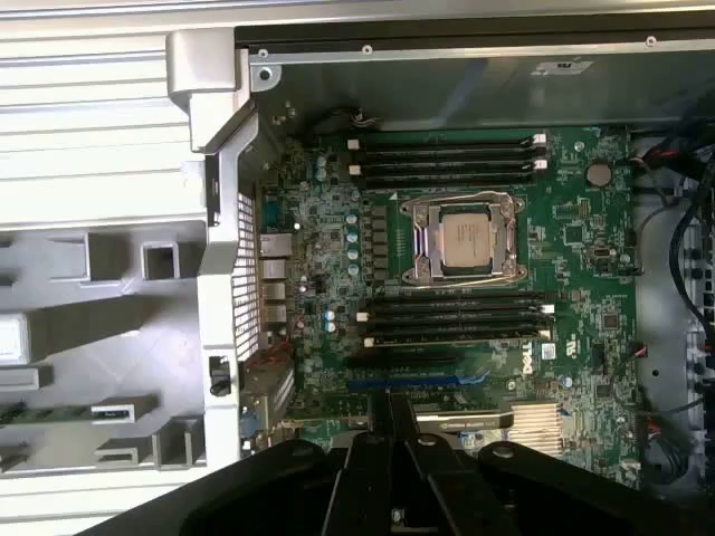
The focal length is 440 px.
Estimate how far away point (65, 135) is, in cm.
38.2
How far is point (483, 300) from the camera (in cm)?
35.8
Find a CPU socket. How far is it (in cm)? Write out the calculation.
Pixel: (465, 231)
Endpoints: (413, 241), (516, 237)
Span in pixels = sqrt((516 - 413)^2 + (241 - 237)^2) = 103 px
Real span ≈ 8.3 cm
Distance from the camera = focal length * real span / span in pixels = 440 * 8.3 / 103 = 35.5 cm
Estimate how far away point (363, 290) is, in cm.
36.2
